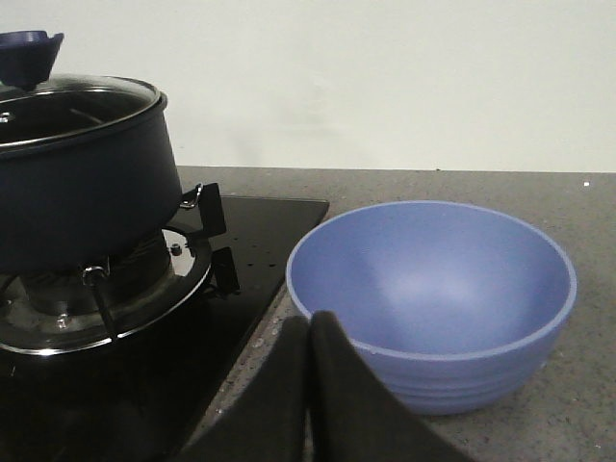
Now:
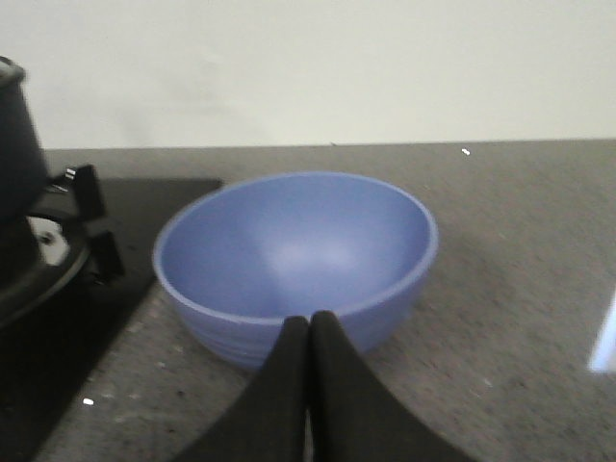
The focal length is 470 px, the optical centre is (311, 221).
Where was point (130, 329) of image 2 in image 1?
[252, 344]
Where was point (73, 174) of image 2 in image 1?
[199, 191]
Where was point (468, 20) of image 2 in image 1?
[595, 48]
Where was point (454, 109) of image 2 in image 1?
[574, 138]
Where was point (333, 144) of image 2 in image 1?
[438, 169]
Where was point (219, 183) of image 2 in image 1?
[327, 205]
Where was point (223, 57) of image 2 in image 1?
[335, 82]
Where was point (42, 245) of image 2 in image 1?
[172, 257]
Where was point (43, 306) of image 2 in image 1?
[173, 314]
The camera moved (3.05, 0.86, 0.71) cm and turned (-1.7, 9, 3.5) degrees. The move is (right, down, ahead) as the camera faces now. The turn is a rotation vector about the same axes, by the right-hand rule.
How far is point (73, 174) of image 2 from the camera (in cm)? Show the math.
Same point in image 1: (199, 191)
Lens distortion: small
Without the rotation = (199, 191) rotated by (1.7, -9, -3.5) degrees = (115, 185)
Disparity in x = 115 - 73 = 42 px
Pixels from centre = 115 - 311 = -196 px
Depth = (focal length * move right - pixels from centre * move ahead) / disparity = (470 * 3.05 - (-196) * 0.71) / 42 = (1433.5 - (-139.16)) / 42 = 1572.66 / 42 = 37.4 cm
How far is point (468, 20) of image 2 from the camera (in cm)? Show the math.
Same point in image 1: (595, 48)
Lens distortion: small
Without the rotation = (595, 48) rotated by (1.7, -9, -3.5) degrees = (494, 32)
Disparity in x = 494 - 468 = 26 px
Pixels from centre = 494 - 311 = 183 px
Depth = (focal length * move right - pixels from centre * move ahead) / disparity = (470 * 3.05 - 183 * 0.71) / 26 = (1433.5 - 129.93) / 26 = 1303.57 / 26 = 50.1 cm
